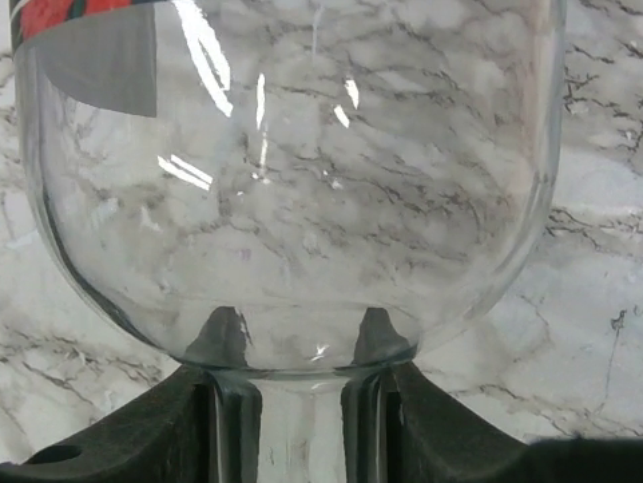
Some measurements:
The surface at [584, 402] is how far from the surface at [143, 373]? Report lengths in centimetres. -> 21.0cm
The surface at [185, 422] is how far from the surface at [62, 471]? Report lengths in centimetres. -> 2.8cm
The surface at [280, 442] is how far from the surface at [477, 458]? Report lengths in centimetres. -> 5.5cm
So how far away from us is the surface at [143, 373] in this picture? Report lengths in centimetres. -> 29.6cm
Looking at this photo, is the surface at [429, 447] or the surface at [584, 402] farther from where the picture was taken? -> the surface at [584, 402]
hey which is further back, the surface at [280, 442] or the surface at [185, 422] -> the surface at [280, 442]
